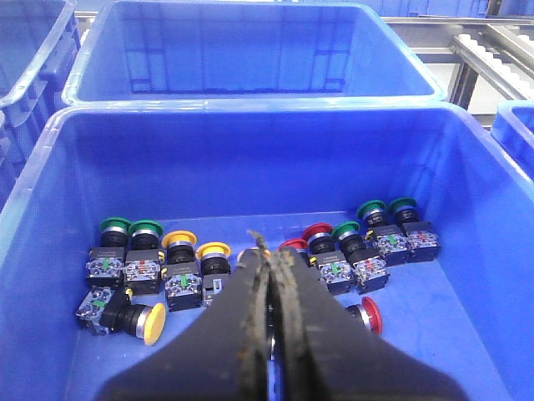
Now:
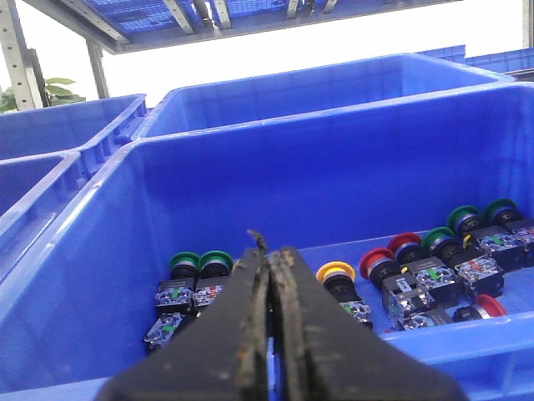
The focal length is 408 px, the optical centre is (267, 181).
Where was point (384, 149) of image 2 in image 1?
[318, 146]
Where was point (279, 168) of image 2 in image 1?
[218, 151]
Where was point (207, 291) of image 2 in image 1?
[137, 265]
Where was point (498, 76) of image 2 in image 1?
[436, 85]
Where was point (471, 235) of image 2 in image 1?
[373, 231]
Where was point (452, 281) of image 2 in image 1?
[348, 277]
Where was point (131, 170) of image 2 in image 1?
[63, 147]
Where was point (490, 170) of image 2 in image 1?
[404, 171]
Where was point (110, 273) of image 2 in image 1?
[44, 272]
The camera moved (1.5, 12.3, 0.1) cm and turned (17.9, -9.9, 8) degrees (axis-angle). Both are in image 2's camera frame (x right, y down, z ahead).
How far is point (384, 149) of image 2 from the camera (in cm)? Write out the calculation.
Match in image 1: (318, 146)
Lens distortion: small
Corrected for the turn = (318, 146) rotated by (-17.9, 9.9, -8) degrees = (398, 264)
Shift in y = 264 - 149 = 115 px
Pixels from centre = 264 - 181 = 83 px
Depth = (focal length × move down - pixels from centre × move ahead) / shift = (408 × 12.3 - 83 × 0.1) / 115 = (5018.4 - 8.3) / 115 = 5010.1 / 115 = 43.6 cm
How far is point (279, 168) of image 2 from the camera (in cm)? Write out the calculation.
Match in image 1: (218, 151)
Lens distortion: small
Corrected for the turn = (218, 151) rotated by (-17.9, 9.9, -8) degrees = (294, 282)
Shift in y = 282 - 168 = 114 px
Pixels from centre = 282 - 181 = 101 px
Depth = (focal length × move down - pixels from centre × move ahead) / shift = (408 × 12.3 - 101 × 0.1) / 114 = (5018.4 - 10.1) / 114 = 5008.3 / 114 = 43.9 cm
